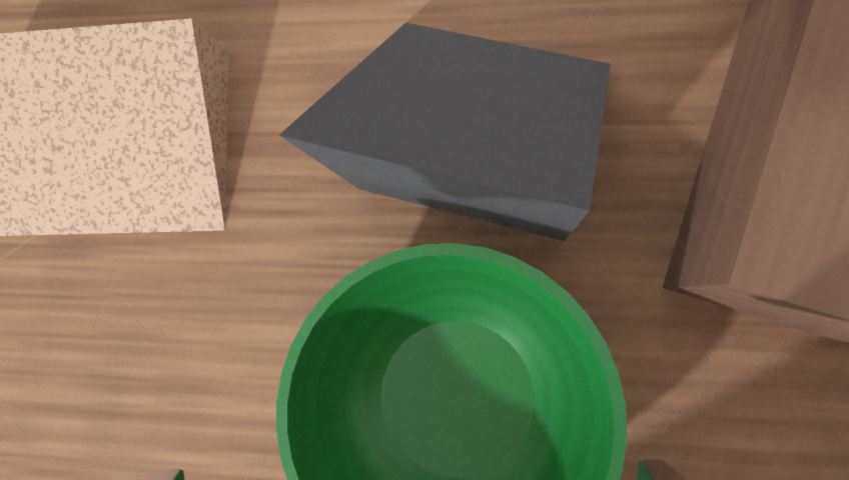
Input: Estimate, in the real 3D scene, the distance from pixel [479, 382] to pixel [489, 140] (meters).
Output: 0.079 metres
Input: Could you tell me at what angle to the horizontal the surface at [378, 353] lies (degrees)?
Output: 37 degrees
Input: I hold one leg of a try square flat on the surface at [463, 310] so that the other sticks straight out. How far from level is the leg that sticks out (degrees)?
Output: 53 degrees
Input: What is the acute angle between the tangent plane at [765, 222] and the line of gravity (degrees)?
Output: 90 degrees
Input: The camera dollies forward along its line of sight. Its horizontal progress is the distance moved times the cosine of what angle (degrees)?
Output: 80 degrees
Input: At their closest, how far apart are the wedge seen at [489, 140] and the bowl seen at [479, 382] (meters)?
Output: 0.010 metres
